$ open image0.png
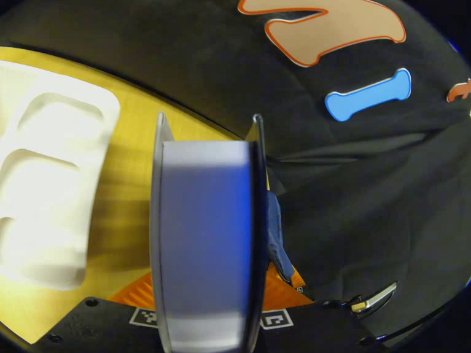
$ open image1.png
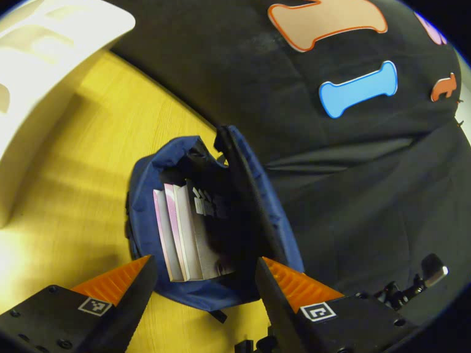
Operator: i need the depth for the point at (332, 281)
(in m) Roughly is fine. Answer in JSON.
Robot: {"answer_m": 0.74}
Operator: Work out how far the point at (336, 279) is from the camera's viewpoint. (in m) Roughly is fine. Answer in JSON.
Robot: {"answer_m": 0.73}
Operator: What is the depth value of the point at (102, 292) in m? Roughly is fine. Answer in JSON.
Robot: {"answer_m": 0.07}
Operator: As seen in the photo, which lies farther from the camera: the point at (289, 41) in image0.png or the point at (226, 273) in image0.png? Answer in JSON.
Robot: {"answer": "point at (289, 41) in image0.png"}
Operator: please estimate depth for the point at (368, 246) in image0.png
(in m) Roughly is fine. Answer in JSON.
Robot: {"answer_m": 0.63}
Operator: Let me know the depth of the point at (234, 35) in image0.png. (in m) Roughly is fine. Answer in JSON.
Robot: {"answer_m": 0.25}
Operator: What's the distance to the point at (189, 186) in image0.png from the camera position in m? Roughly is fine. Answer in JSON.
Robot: {"answer_m": 0.08}
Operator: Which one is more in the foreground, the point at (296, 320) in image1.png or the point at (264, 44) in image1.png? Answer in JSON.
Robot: {"answer": "point at (296, 320) in image1.png"}
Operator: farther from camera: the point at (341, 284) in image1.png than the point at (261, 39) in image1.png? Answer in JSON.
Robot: {"answer": true}
